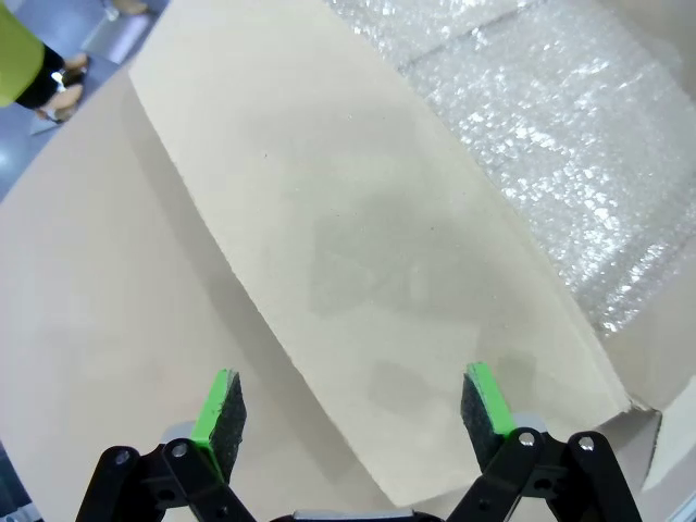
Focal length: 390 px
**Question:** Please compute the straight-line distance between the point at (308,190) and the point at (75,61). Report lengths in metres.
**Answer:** about 1.996 metres

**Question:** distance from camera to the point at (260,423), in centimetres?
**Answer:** about 24.0 centimetres

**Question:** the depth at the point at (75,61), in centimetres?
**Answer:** about 138.0 centimetres

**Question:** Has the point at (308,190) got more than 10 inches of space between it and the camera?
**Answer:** no

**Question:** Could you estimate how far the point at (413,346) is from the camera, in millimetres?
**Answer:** about 165 millimetres

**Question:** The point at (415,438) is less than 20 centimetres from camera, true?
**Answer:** yes

